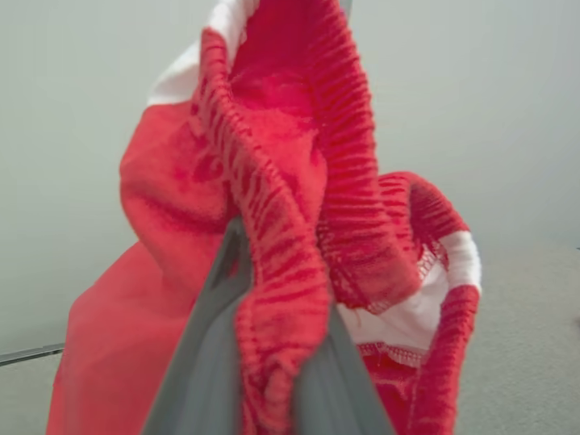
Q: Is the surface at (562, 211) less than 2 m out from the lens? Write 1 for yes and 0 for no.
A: 1
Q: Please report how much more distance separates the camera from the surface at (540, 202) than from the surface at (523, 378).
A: ~0.575 m
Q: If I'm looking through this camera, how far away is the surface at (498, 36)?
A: ~0.710 m
